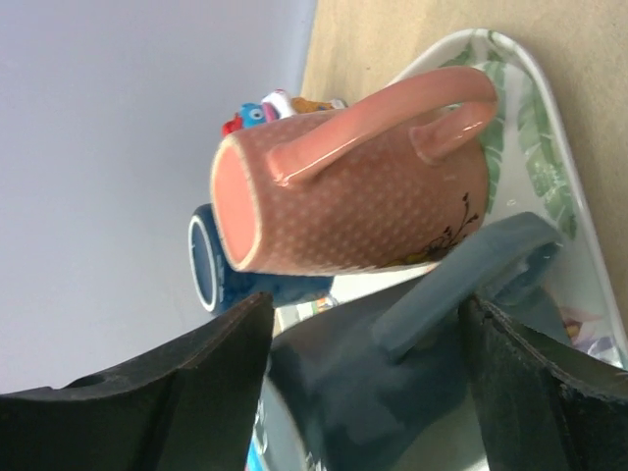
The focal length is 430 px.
real distance the pink mug at pixel <349, 186> to the handle at pixel <450, 85> (metres) ... 0.05
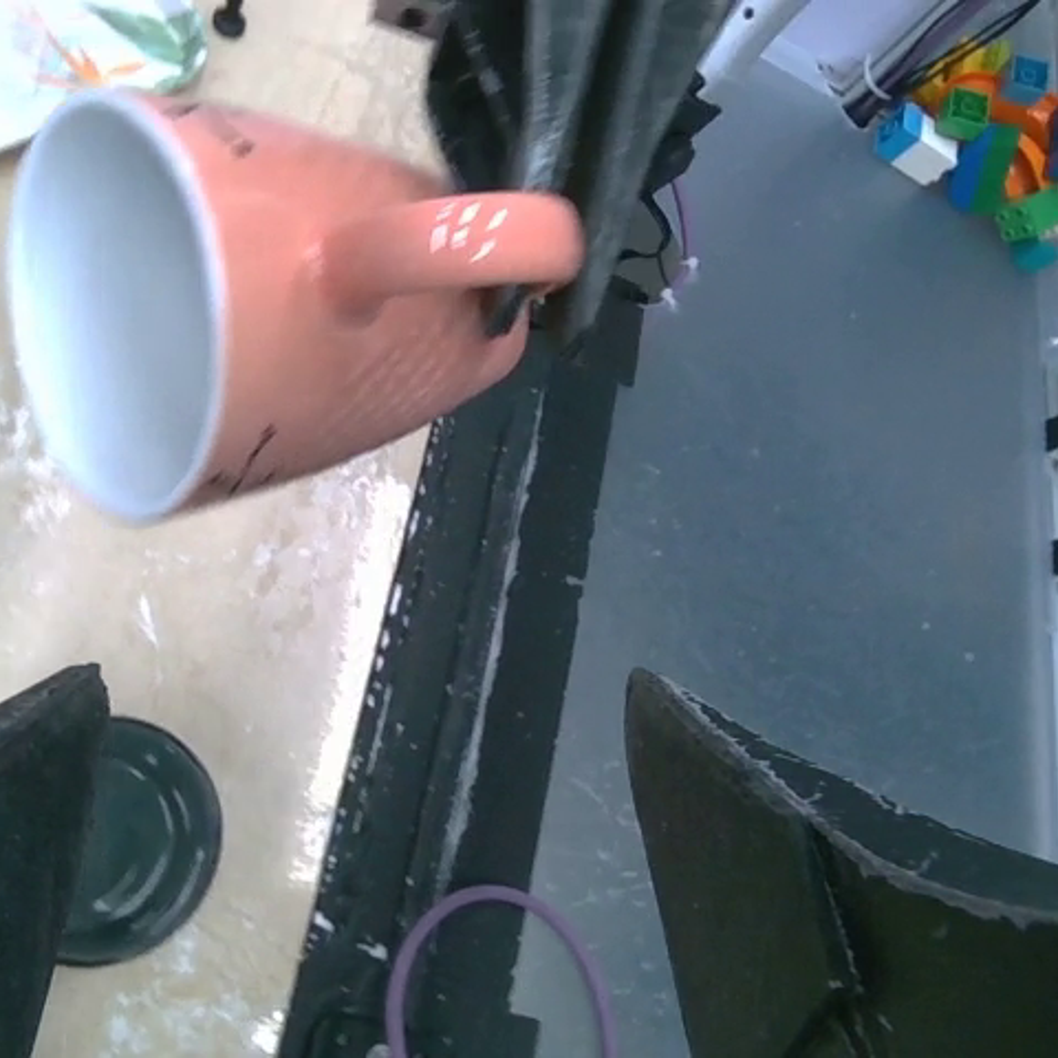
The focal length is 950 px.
real distance the mug at pixel <247, 265> to the handle at pixel <501, 236> (metres) ... 0.04
